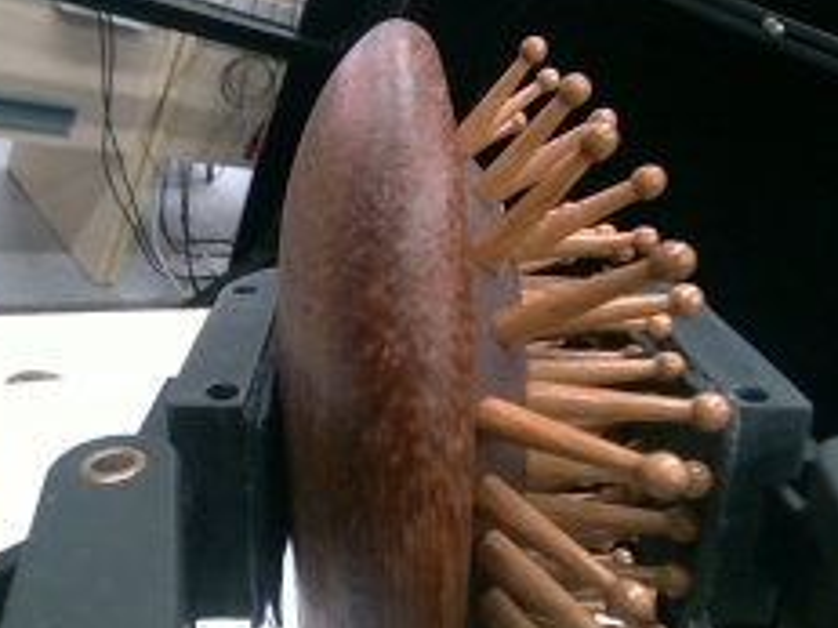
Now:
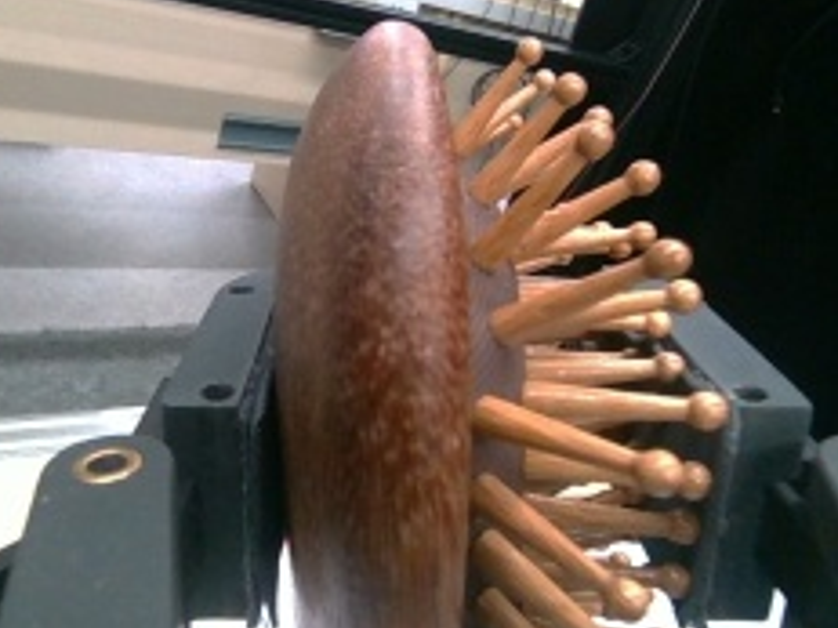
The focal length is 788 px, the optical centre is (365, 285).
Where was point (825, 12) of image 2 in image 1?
[511, 15]
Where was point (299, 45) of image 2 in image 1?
[39, 21]
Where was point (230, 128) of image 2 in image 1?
out of view
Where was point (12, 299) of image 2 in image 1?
out of view
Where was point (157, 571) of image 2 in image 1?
on the gripper
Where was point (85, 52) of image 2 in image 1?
out of view
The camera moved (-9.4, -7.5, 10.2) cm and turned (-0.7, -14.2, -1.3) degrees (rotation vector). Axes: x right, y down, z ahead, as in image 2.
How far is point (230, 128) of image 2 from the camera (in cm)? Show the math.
Same point in image 1: out of view, so can't triangulate
Estimated depth: about 139.8 cm
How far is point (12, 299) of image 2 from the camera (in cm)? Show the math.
Same point in image 1: out of view, so can't triangulate
Estimated depth: about 141.4 cm
